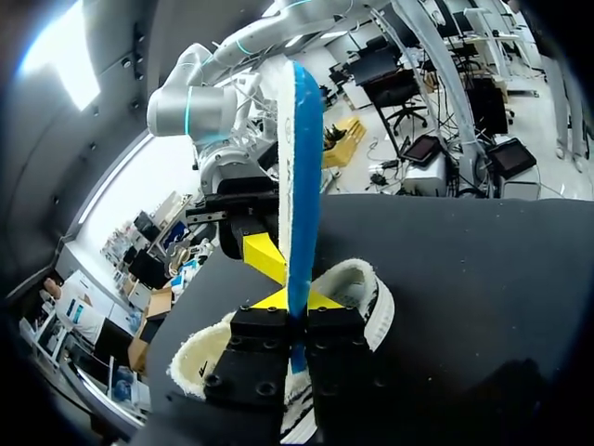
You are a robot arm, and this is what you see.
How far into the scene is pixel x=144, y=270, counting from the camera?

242.1 cm.

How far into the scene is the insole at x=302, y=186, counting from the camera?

6.6 cm.

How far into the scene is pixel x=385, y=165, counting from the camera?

164.3 cm.

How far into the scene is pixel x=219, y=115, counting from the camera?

26.4 cm.

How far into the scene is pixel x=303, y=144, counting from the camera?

6.1 cm.

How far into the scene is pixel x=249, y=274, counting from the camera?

35.1 cm.

